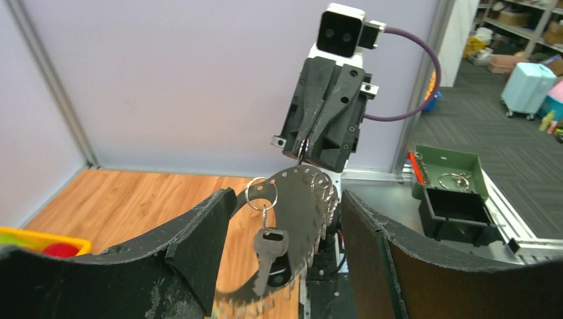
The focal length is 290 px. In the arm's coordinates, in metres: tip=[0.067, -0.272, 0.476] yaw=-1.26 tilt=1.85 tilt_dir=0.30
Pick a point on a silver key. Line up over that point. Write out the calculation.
Silver key: at (267, 248)
Spot straight below the gripper: below the picture
Gap right in the picture ≈ -0.012 m
Gap up in the picture ≈ 0.018 m
Picture right, in the arm's axes = (cos(yaw), sin(yaw)) = (cos(-1.26), sin(-1.26)) = (0.306, -0.952)
Picture up, in the arm's axes = (-sin(yaw), cos(yaw)) = (0.952, 0.306)
Move = gap right × picture right + gap up × picture up = -0.012 × (0.306, -0.952) + 0.018 × (0.952, 0.306) = (0.013, 0.017) m
Goal = tip + move = (0.067, -0.272) + (0.013, 0.017) = (0.080, -0.255) m
Length of the move = √(0.013² + 0.017²) = 0.021 m
Already lined up (within 0.02 m)? 0.021 ≥ 0.02, so no
